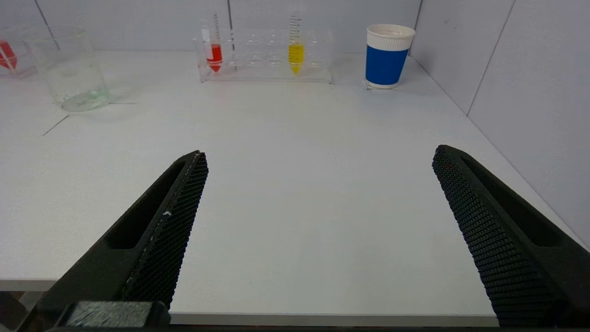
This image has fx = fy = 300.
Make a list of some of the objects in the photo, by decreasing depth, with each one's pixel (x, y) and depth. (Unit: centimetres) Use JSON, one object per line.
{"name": "clear test tube rack", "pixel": [248, 55], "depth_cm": 59.4}
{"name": "tube with red liquid", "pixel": [214, 50], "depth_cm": 51.6}
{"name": "tube with yellow liquid", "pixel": [296, 51], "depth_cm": 51.1}
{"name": "blue paper cup", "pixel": [388, 46], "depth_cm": 47.1}
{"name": "clear plastic cup", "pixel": [65, 55], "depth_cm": 40.1}

